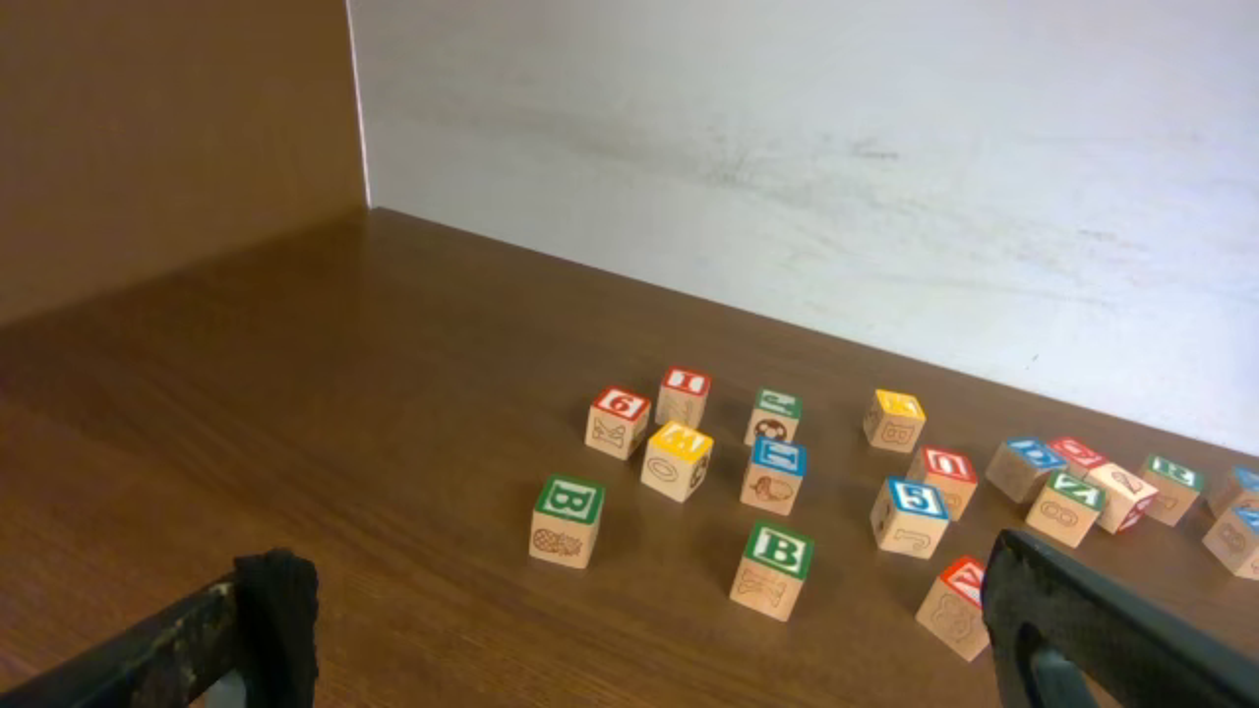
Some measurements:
**Question:** Please check if the block located at column 772, row 573's width goes beyond 0.7 inches.
**Answer:** yep

**Question:** Compare the depth of the cube located at column 911, row 512 and the block located at column 772, row 573. Which is farther? Tell me briefly.
**Answer:** Farther: the cube

